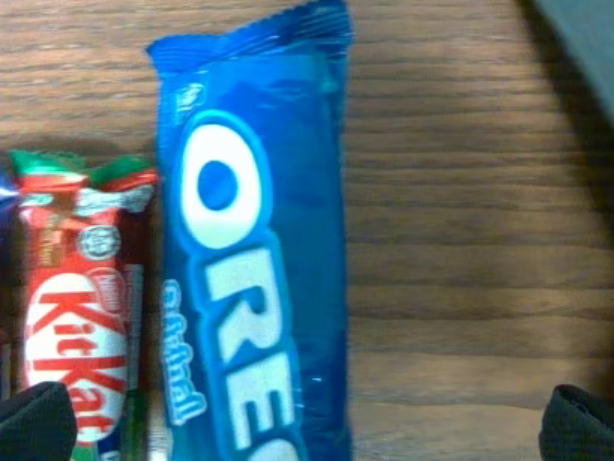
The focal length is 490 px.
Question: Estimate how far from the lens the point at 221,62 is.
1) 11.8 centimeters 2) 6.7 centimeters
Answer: 1

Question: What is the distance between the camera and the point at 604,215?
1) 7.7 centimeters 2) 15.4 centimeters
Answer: 2

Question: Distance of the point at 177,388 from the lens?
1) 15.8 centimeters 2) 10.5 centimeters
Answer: 2

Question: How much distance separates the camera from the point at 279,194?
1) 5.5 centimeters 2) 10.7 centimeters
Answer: 2

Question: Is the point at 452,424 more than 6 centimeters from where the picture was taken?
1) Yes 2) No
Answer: 1

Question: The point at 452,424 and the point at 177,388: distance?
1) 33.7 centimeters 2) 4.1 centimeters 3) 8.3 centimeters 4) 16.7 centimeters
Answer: 3

